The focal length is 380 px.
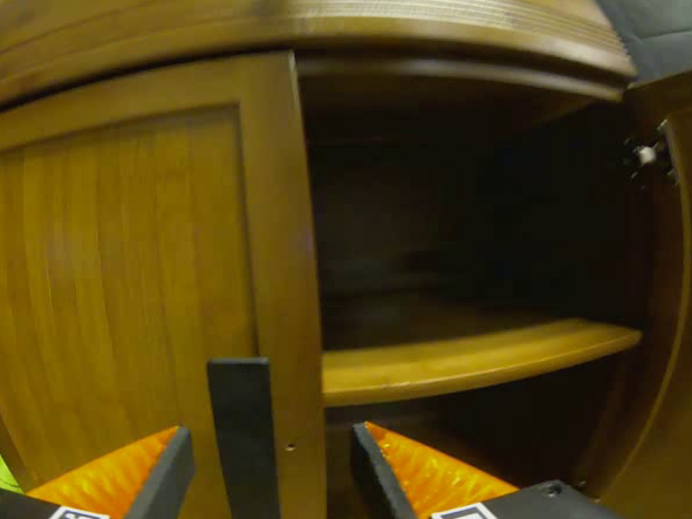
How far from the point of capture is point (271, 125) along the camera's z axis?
0.600 ft

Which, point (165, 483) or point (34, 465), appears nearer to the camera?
point (165, 483)

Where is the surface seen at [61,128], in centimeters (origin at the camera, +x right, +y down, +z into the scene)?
(-16.4, -9.1, 16.2)

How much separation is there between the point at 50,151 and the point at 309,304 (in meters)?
0.19

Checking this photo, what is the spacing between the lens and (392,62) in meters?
0.20

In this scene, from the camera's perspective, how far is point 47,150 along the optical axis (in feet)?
0.54

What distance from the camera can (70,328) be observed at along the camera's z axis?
179 mm

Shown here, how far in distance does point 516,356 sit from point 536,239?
0.22 metres

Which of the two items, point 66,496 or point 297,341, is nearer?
point 66,496

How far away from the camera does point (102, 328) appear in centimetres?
18.2

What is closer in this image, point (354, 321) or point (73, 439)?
point (73, 439)

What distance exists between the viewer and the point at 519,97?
245 mm

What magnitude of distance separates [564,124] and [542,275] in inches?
7.46

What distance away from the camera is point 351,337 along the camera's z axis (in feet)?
1.09

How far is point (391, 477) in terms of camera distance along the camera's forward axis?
0.10 metres

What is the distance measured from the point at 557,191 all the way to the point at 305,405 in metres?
0.34

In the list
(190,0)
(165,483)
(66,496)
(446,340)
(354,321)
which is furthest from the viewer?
(354,321)

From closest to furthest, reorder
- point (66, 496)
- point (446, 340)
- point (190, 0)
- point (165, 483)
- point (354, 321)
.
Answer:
point (66, 496), point (165, 483), point (190, 0), point (446, 340), point (354, 321)

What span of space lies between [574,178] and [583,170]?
0.062 ft

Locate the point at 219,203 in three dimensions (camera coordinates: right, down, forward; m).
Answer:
(-0.065, -0.034, 0.185)

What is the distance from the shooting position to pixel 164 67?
0.561ft

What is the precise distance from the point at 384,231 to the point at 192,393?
1.360 ft

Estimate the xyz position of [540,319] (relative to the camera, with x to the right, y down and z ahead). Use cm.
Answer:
(19.0, 6.3, 32.3)
